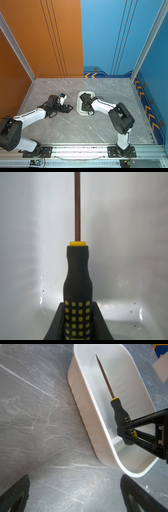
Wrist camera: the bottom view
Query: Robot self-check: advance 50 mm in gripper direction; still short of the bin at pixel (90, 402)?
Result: yes
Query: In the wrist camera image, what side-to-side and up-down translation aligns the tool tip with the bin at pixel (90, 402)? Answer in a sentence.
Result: Before approaching the bin at pixel (90, 402), the arm must first move 23 mm to the right and 52 mm up.
